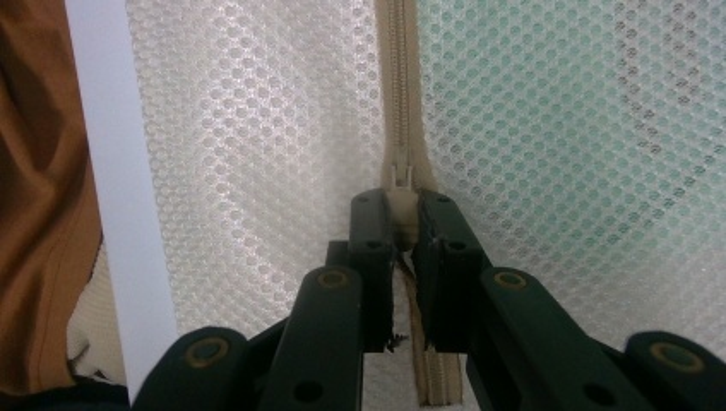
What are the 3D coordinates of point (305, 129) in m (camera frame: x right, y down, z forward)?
(-0.018, -0.024, 0.120)

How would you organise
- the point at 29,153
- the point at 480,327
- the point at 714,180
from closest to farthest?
the point at 480,327 → the point at 714,180 → the point at 29,153

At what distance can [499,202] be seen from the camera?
121 mm

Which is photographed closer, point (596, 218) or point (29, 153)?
point (596, 218)

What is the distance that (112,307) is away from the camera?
0.572 feet

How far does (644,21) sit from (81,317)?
0.261m

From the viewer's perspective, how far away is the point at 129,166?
123mm

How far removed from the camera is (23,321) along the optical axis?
0.193 meters

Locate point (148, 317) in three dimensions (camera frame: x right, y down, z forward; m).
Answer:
(-0.073, 0.038, 0.126)

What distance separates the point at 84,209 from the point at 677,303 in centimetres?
26.5

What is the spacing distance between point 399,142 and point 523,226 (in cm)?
5.3

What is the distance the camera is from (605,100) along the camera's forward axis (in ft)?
0.386

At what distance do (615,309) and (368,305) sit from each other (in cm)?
9.7

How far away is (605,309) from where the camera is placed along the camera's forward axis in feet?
0.404

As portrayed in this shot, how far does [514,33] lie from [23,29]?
0.233 metres

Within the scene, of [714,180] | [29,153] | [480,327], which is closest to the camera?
[480,327]

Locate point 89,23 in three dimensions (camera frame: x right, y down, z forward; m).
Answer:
(-0.089, -0.060, 0.121)

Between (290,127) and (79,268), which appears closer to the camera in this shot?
(290,127)

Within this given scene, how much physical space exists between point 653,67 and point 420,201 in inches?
3.55

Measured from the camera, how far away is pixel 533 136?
0.391ft

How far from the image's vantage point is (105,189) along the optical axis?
123mm

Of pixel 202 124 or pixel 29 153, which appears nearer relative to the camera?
pixel 202 124

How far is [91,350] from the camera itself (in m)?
0.188
